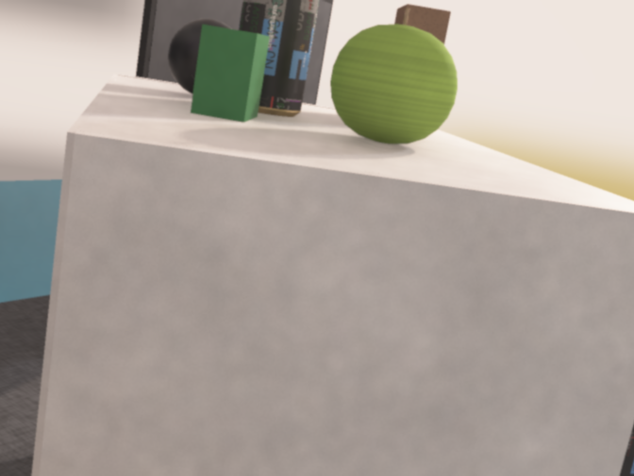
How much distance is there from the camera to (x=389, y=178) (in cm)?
35.5

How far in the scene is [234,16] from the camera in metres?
0.967

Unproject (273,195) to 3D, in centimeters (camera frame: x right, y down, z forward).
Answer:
(-1.9, -1.8, 34.8)

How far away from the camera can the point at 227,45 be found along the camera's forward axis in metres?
0.483

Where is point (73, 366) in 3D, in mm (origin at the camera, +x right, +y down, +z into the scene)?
(-104, 55, 349)

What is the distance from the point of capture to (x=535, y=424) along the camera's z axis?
400 millimetres

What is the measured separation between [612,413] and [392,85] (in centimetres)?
21.1

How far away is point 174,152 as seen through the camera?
0.335 m

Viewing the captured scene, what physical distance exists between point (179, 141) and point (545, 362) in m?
0.199

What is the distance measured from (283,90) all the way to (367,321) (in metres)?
0.250

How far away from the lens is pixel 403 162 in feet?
1.396

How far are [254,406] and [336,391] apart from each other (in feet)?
0.124

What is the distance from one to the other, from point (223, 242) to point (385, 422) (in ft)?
0.380

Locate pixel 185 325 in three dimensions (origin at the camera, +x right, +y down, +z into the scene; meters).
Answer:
(-0.057, 0.038, 0.354)

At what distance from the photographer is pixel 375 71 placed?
0.475 meters

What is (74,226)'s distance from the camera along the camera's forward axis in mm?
335

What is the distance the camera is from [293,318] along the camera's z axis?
36.3cm

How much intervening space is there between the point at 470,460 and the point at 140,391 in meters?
0.161
